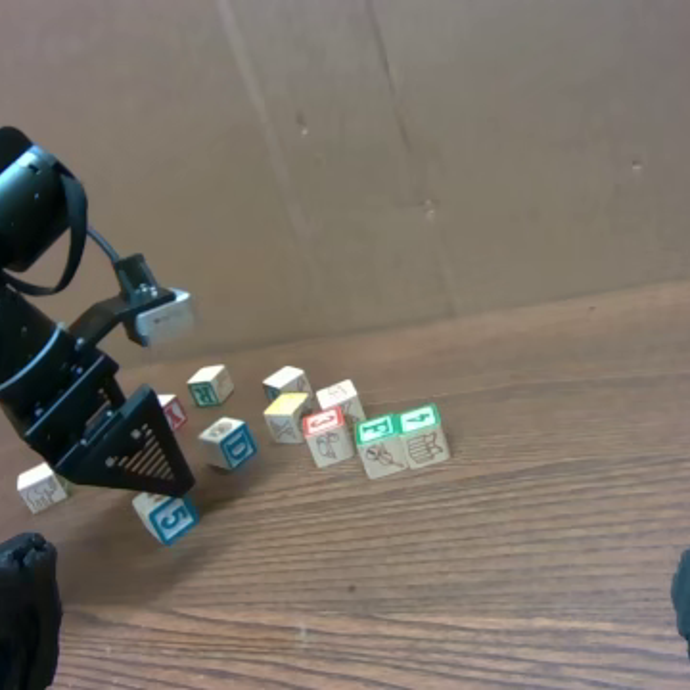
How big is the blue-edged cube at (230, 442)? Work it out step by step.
True span ≈ 4.1 cm
Opposite edges: (205, 455), (250, 433)
Span in the image = √((250 - 205)² + (455 - 433)²) = 50 px
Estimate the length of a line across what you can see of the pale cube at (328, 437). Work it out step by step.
True span ≈ 3.9 cm
Opposite edges: (319, 413), (338, 461)
Span in the image = √((338 - 319)² + (461 - 413)²) = 52 px
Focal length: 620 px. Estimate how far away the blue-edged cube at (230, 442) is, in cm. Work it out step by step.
Distance = focal length × true span / span in the image = 620 × 4.1 / 50 = 50.8 cm
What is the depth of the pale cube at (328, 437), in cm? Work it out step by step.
Distance = focal length × true span / span in the image = 620 × 3.9 / 52 = 46.5 cm
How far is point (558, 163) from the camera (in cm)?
55.6
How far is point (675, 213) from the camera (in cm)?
54.6
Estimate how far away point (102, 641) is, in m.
0.375
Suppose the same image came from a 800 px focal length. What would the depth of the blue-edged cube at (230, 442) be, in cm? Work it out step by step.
Distance = focal length × true span / span in the image = 800 × 4.1 / 50 = 65.6 cm
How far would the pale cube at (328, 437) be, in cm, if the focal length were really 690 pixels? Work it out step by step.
Distance = focal length × true span / span in the image = 690 × 3.9 / 52 = 51.8 cm
